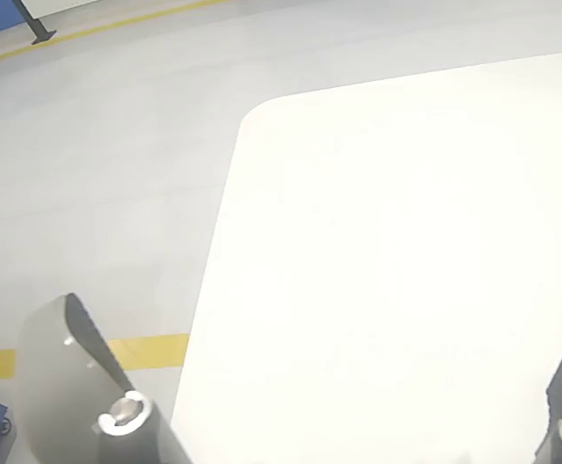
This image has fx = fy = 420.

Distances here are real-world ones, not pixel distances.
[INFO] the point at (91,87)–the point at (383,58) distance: 66.0 inches
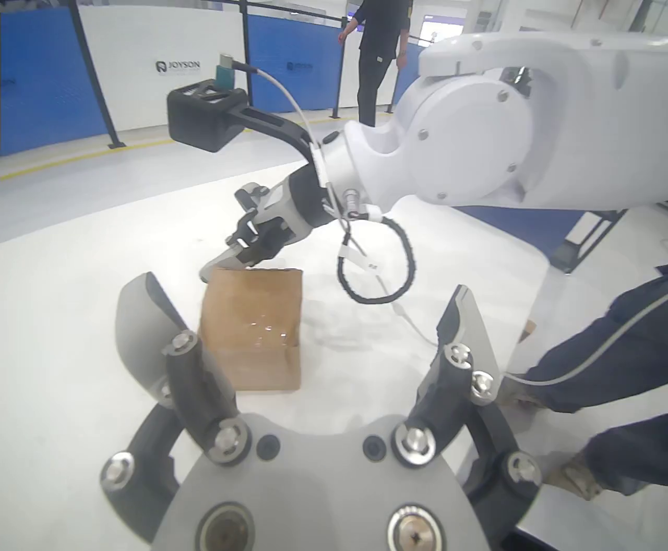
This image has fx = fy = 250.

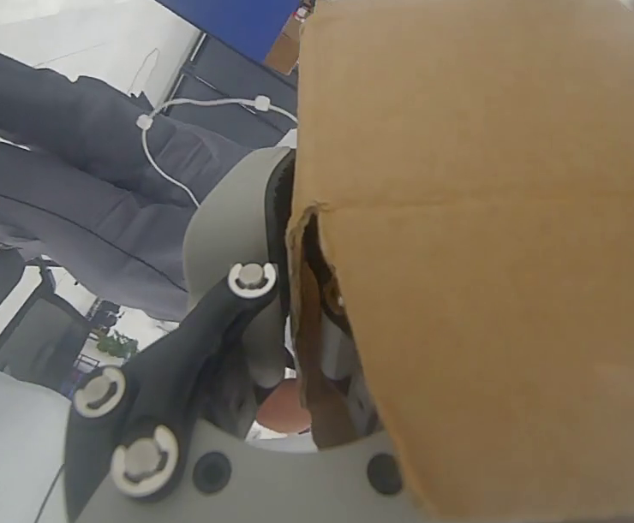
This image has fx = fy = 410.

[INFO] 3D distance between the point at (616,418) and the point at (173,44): 163.2 inches
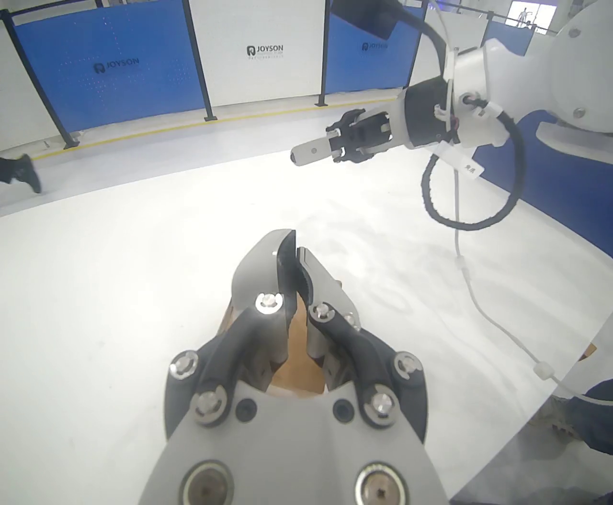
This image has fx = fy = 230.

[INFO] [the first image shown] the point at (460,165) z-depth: 16.0 inches
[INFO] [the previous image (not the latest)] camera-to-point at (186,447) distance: 2.7 inches
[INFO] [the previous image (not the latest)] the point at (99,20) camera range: 75.8 inches
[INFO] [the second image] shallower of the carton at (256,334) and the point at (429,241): the carton at (256,334)
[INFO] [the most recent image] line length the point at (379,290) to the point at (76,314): 14.2 inches
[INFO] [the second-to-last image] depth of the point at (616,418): 2.8 inches
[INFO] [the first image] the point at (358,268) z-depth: 14.0 inches
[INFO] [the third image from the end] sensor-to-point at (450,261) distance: 16.1 inches
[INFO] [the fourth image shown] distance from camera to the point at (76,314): 9.9 inches
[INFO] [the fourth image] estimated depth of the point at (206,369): 2.7 inches
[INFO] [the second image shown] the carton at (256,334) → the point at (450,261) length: 13.8 inches
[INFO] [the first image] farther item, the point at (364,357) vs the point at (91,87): the point at (91,87)
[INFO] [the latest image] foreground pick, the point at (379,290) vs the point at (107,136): the point at (379,290)
